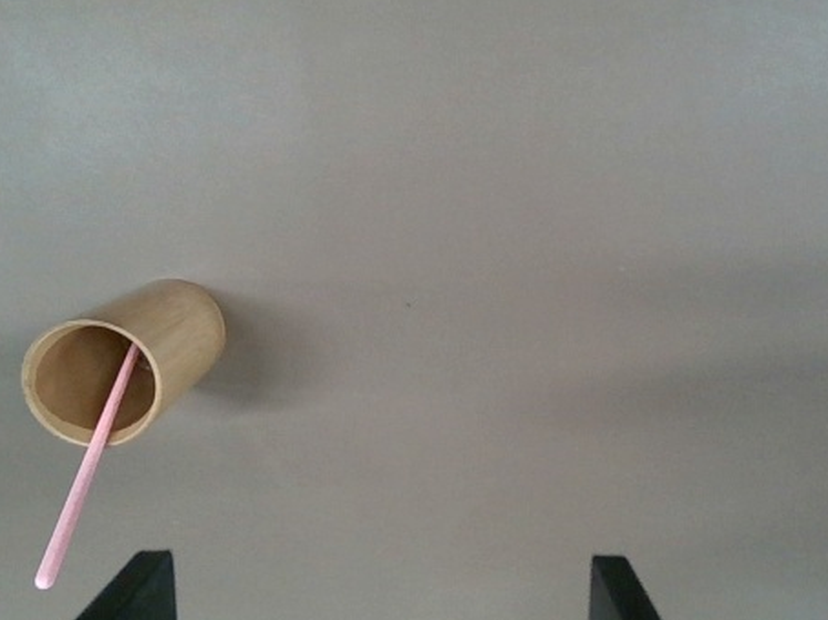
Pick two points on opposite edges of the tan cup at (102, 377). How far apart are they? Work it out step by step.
True size ≈ 13.8 cm
Edge pixels: (32, 410), (223, 323)
Size in pixels = √((223 − 32)² + (410 − 323)²) = 210 px
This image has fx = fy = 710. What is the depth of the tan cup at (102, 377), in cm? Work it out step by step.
Depth = focal length × true size / size in pixels = 710 × 13.8 / 210 = 46.7 cm
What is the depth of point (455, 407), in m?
0.542
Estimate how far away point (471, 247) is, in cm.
51.3
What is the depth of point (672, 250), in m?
0.511
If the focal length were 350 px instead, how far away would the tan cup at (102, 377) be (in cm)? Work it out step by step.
Depth = focal length × true size / size in pixels = 350 × 13.8 / 210 = 23.0 cm
